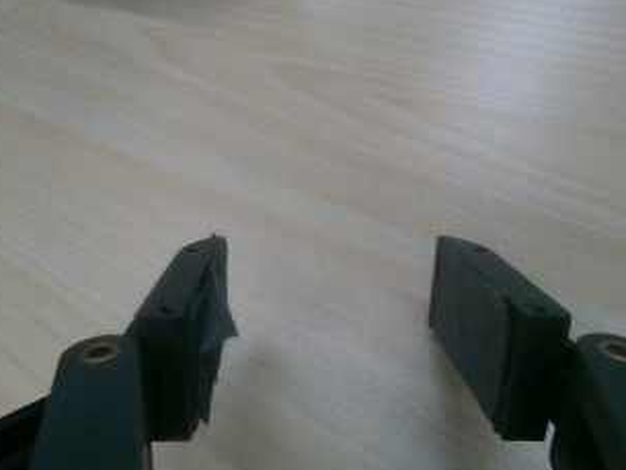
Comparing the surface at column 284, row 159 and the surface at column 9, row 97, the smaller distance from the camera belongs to the surface at column 284, row 159.
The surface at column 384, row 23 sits 20.3 cm from the camera.
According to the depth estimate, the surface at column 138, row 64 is 20.6 cm from the camera.
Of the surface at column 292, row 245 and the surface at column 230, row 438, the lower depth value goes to the surface at column 230, row 438.
